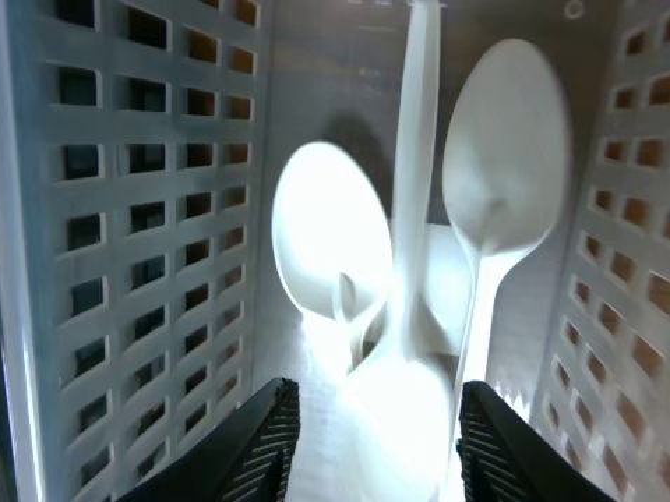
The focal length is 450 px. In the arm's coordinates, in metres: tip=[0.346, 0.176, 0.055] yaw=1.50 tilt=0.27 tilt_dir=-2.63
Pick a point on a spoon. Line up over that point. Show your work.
Spoon: at (507, 154)
Going straight down, the gripper lands at: (403, 322)
Offset right in the image ≈ 0.029 m
Offset up in the image ≈ 0.054 m
Image right, in the arm's axes = (cos(yaw), sin(yaw)) = (cos(1.50), sin(1.50)) = (0.071, 0.997)
Image up, in the arm's axes = (-sin(yaw), cos(yaw)) = (-0.997, 0.071)
Move = offset right × image right + offset up × image up = 0.029 × (0.071, 0.997) + 0.054 × (-0.997, 0.071) = (-0.052, 0.033) m
Goal = tip + move = (0.346, 0.176) + (-0.052, 0.033) = (0.294, 0.209) m
Length of the move = √((-0.052)² + 0.033²) = 0.062 m
Lined up already (within 0.02 m)? 0.062 ≥ 0.02, so no
